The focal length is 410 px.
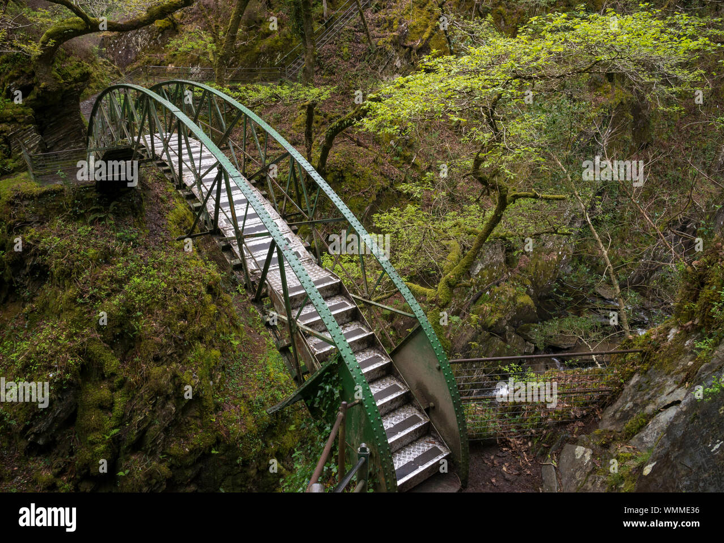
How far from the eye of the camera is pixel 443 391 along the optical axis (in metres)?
5.25

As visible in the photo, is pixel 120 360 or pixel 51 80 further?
pixel 51 80

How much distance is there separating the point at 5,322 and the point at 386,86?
390 inches

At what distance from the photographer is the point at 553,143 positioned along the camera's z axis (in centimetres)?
1044

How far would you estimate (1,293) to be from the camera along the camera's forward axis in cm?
952

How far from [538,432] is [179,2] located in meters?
14.0

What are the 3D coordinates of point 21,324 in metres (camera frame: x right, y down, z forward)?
(-7.50, 1.16, 9.08)

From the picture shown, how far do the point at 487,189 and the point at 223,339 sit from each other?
7.25 metres

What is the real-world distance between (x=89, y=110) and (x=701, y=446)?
18.4m

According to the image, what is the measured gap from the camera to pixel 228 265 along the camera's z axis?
22.2 feet

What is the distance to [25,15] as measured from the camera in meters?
11.1

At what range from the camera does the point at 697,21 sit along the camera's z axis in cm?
735

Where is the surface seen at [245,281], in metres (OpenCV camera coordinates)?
(-1.76, 0.15, 6.27)

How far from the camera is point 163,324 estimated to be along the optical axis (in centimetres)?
883

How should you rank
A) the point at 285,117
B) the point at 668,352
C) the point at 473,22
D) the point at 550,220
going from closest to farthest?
the point at 668,352 < the point at 550,220 < the point at 473,22 < the point at 285,117

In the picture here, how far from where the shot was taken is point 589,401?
6.36 metres

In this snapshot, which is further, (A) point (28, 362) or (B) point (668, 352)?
(A) point (28, 362)

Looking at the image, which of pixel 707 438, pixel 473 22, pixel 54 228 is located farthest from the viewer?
pixel 473 22

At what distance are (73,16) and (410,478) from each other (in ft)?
59.4

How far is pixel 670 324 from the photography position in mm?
6263

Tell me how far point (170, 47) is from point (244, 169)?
15303 mm

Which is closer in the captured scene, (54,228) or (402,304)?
(54,228)

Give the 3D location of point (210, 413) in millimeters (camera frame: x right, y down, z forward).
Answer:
(-3203, 3004, 8727)
